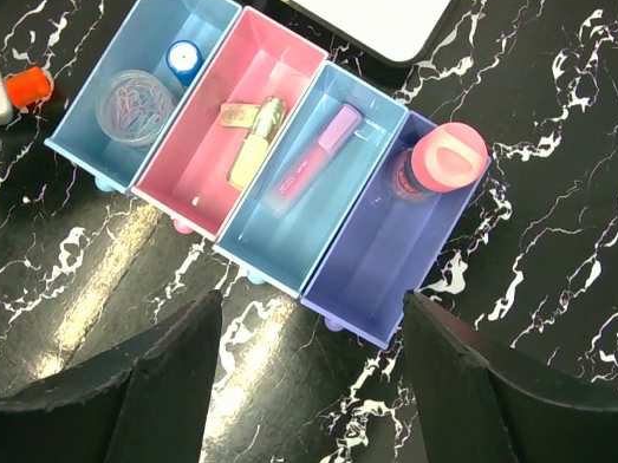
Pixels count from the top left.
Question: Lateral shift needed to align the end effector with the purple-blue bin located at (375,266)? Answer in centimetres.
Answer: Relative to the jaws, the side-to-side position of the purple-blue bin located at (375,266) is 5.7cm to the right.

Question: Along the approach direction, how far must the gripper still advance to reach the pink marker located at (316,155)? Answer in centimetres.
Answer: Measured along the approach axis, the fingertips are short of the pink marker located at (316,155) by 23.7cm.

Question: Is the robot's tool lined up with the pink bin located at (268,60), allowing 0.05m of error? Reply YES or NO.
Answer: NO

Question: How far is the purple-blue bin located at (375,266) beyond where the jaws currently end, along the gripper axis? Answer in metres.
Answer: For the fingertips to be even with the purple-blue bin located at (375,266), the arm must advance 0.171m.

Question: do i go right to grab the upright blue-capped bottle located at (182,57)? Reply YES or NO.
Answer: NO

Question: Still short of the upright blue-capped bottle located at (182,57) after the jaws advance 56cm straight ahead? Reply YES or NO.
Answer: NO

